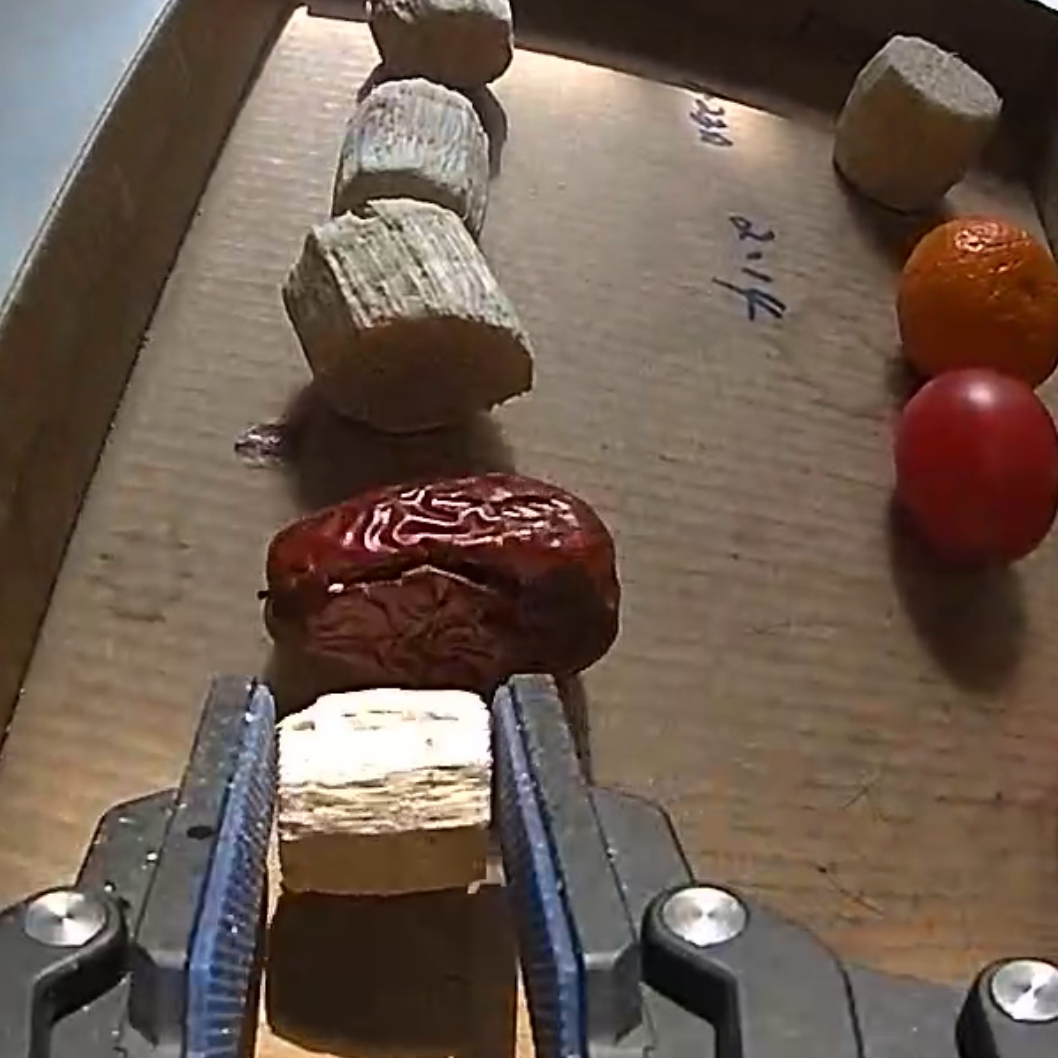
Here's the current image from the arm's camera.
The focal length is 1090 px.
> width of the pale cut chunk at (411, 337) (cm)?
Approx. 2.8 centimeters
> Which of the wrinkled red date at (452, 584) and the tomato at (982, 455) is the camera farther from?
The tomato
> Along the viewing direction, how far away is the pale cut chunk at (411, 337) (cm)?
Approx. 14.7 centimeters
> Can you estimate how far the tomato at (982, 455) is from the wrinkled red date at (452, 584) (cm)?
Approx. 8.9 centimeters
